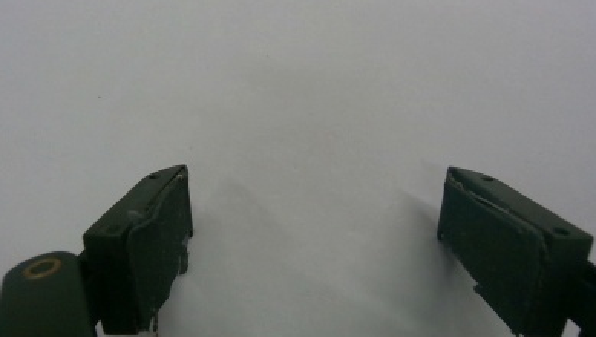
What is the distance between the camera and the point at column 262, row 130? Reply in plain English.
The distance from the camera to the point at column 262, row 130 comes out to 13.4 centimetres.

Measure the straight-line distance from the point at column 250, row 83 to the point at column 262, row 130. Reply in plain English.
A string stretched from the point at column 250, row 83 to the point at column 262, row 130 would measure 2.5 centimetres.

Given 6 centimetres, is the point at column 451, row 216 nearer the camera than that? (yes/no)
no

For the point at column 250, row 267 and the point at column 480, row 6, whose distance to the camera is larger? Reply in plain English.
For the point at column 250, row 267 versus the point at column 480, row 6, the deeper object is the point at column 480, row 6.

